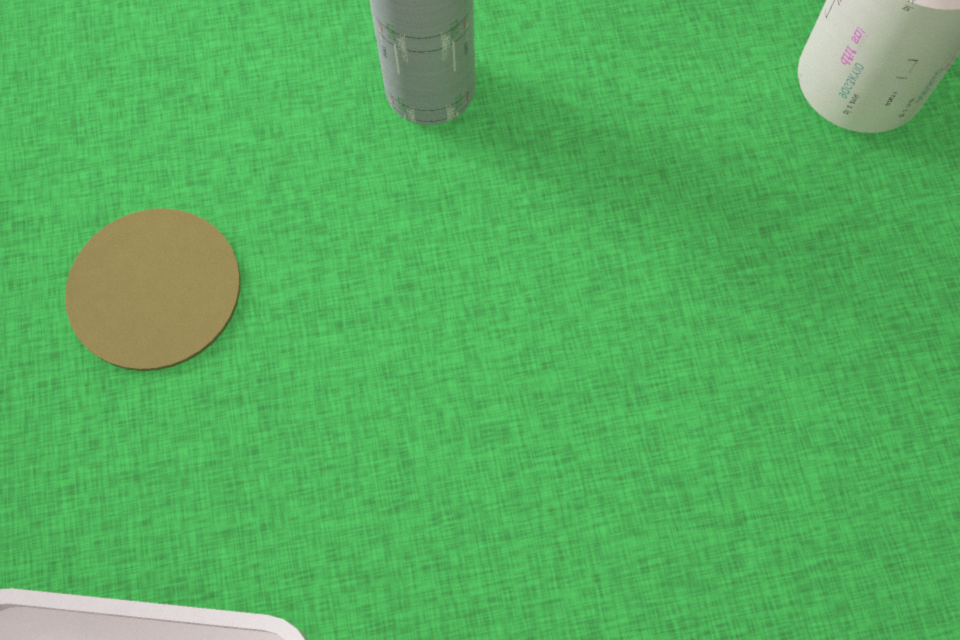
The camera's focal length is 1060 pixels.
[request] So how far is the spot at pixel (70,278) from the coaster at pixel (152,289)?
[1] 214 mm [2] 77 mm [3] 46 mm [4] 128 mm
[reply] [3]
[request] What's the distance from my viewpoint to the coaster at pixel (152,289)?
[1] 579 mm [2] 1185 mm
[reply] [1]
[request] Tell me the distance from the camera to the spot at pixel (518,197).
[1] 275 mm [2] 601 mm [3] 126 mm [4] 1313 mm
[reply] [2]
[request] camera to the spot at pixel (827,36) distance pls
[1] 1092 mm [2] 569 mm
[reply] [2]
[request] How far is the spot at pixel (201,93) from the spot at pixel (827,36)?
[1] 782 mm [2] 356 mm [3] 162 mm
[reply] [2]
